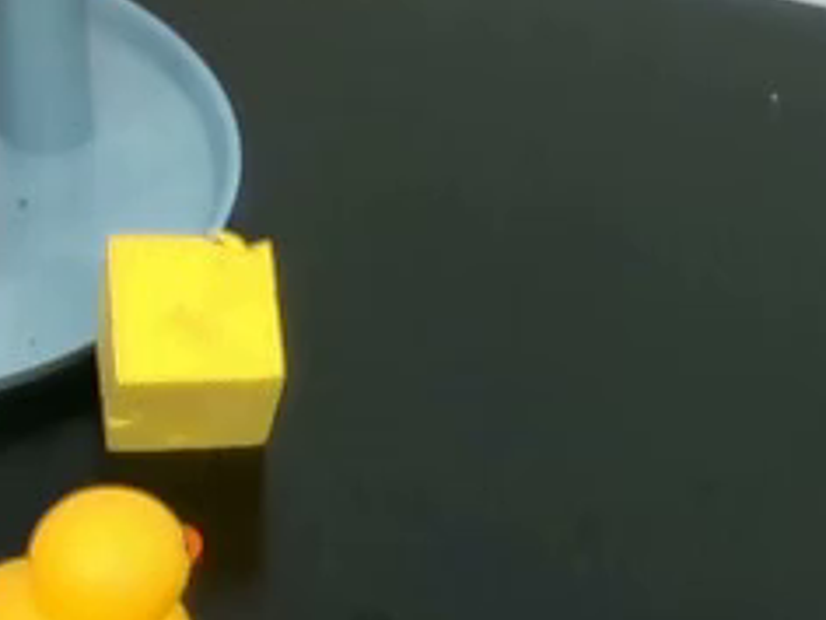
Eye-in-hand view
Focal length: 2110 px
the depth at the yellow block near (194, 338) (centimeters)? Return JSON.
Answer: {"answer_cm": 38.6}
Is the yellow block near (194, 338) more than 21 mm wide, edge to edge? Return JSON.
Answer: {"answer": true}
